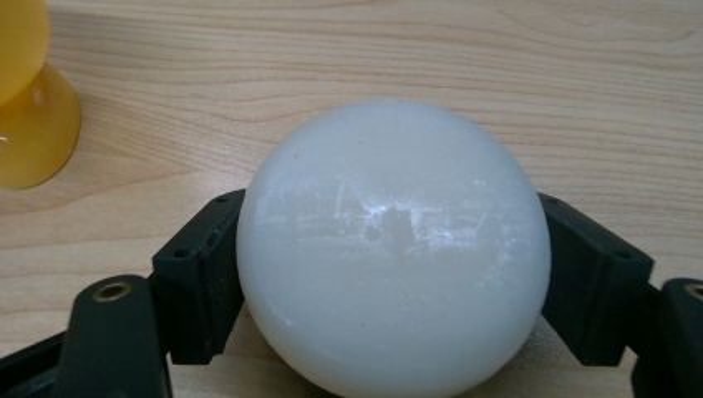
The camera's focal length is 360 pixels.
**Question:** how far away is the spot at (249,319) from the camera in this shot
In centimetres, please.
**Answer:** around 8.8 centimetres

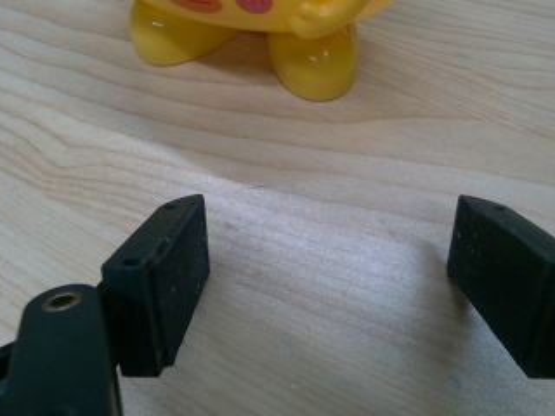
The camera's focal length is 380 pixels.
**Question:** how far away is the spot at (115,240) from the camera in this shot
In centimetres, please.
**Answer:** around 11.2 centimetres

